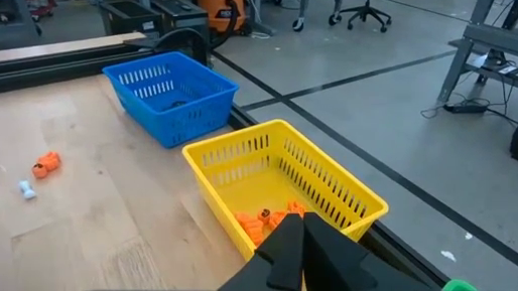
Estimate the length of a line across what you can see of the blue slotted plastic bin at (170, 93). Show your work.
True size: about 13.0 cm
Edges: (127, 112), (221, 75)
Size in pixels = sqrt((221 - 127)^2 + (112 - 75)^2) = 101 px
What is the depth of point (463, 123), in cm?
215.9
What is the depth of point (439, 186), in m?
1.647
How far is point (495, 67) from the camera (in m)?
2.306
